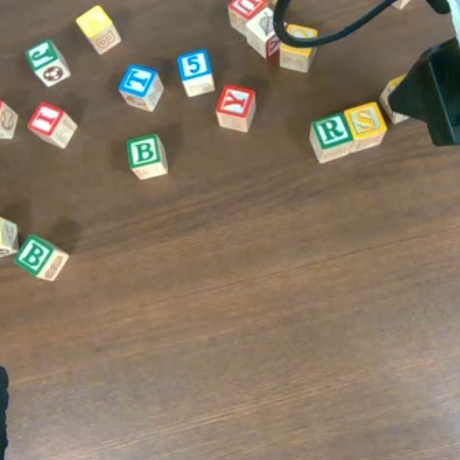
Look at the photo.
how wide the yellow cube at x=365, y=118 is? In reality, the yellow cube at x=365, y=118 is 3.0 centimetres wide.
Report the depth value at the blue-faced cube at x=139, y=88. Looking through the camera, the blue-faced cube at x=139, y=88 is about 43.7 centimetres away.
